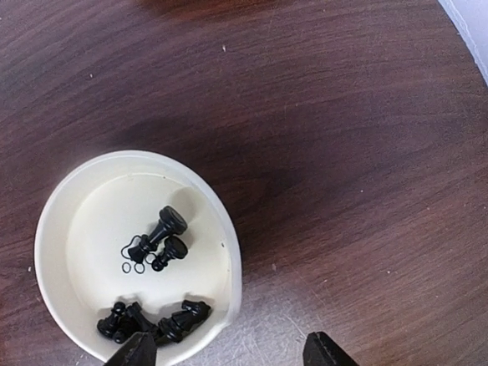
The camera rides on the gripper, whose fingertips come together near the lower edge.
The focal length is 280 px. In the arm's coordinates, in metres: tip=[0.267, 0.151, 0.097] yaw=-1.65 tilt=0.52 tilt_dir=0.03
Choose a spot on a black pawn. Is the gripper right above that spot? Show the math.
Black pawn: pixel (175, 250)
Where the gripper would land: (234, 313)
Error right in the image ≈ -0.035 m
Error up in the image ≈ 0.031 m
Image right, in the arm's axes = (cos(yaw), sin(yaw)) = (cos(-1.65), sin(-1.65)) = (-0.079, -0.997)
Image up, in the arm's axes = (-sin(yaw), cos(yaw)) = (0.997, -0.079)
Move = error right × image right + error up × image up = -0.035 × (-0.079, -0.997) + 0.031 × (0.997, -0.079) = (0.034, 0.032) m
New position = tip + move = (0.267, 0.151) + (0.034, 0.032) = (0.301, 0.183) m
Length of the move = √(0.034² + 0.032²) = 0.047 m
Lined up (within 0.02 m)? 0.047 ≥ 0.02, so no
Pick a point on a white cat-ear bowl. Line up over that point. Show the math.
White cat-ear bowl: pixel (108, 202)
Where the gripper would land: (234, 313)
Error right in the image ≈ -0.082 m
Error up in the image ≈ 0.061 m
Image right, in the arm's axes = (cos(yaw), sin(yaw)) = (cos(-1.65), sin(-1.65)) = (-0.079, -0.997)
Image up, in the arm's axes = (-sin(yaw), cos(yaw)) = (0.997, -0.079)
Move = error right × image right + error up × image up = -0.082 × (-0.079, -0.997) + 0.061 × (0.997, -0.079) = (0.067, 0.077) m
New position = tip + move = (0.267, 0.151) + (0.067, 0.077) = (0.334, 0.228) m
Length of the move = √(0.067² + 0.077²) = 0.102 m
Lined up before moving (within 0.02 m)? 0.102 ≥ 0.02, so no
